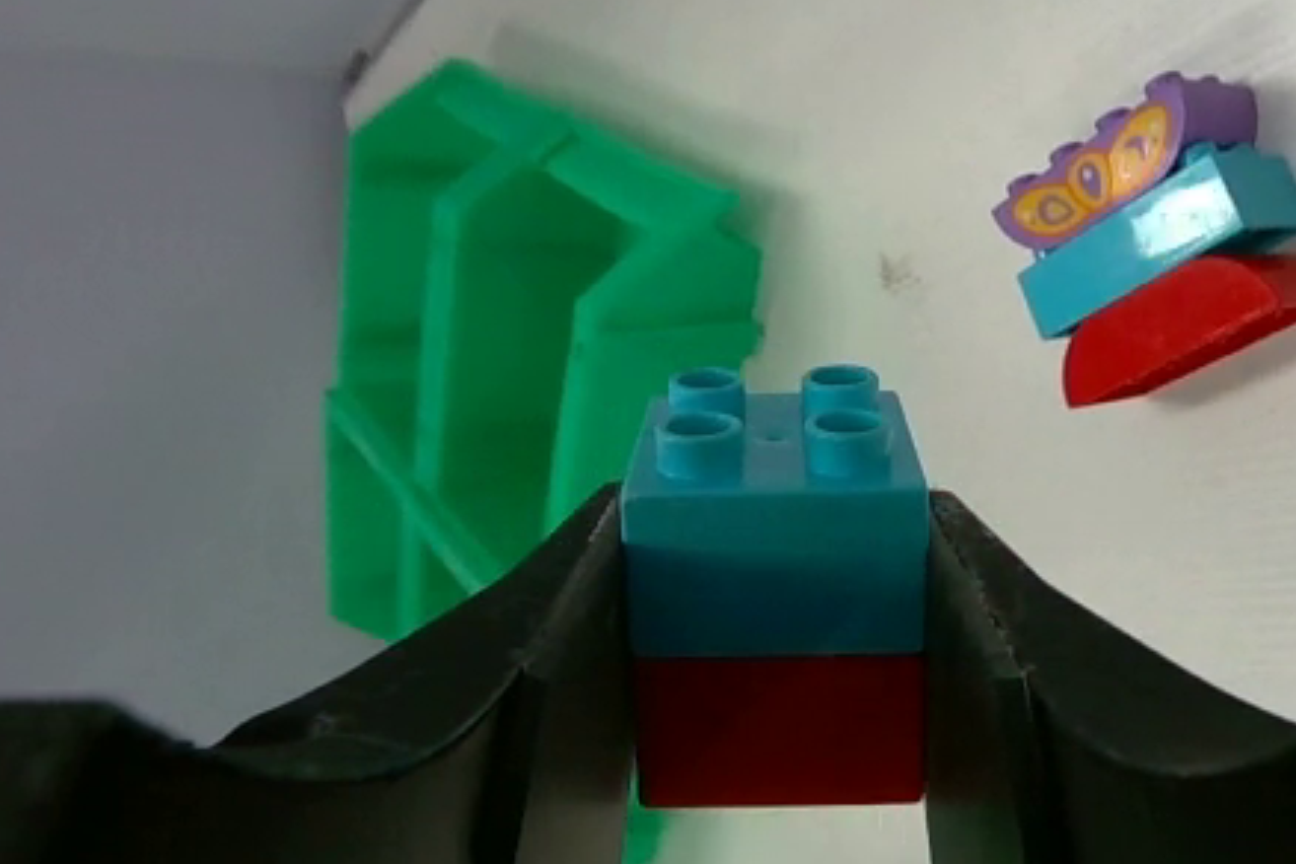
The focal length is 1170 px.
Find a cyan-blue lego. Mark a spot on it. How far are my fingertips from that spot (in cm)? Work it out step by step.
Where the fingertips would meet: at (777, 514), depth ≈ 14.9 cm
Cyan-blue lego: at (776, 510), depth ≈ 11.8 cm
Forward = object depth - fingertip depth = 11.8 - 14.9 = -3.1 cm
Right of the fingertips ≈ 0.0 cm
Down from the fingertips ≈ -0.5 cm
Straight-line distance = √(forward² + right² + down²) = √((-3.1)² + 0.0² + (-0.5)²) = 3.1 cm
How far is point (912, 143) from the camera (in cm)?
37.3
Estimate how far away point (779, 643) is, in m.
0.122
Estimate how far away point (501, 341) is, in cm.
49.8
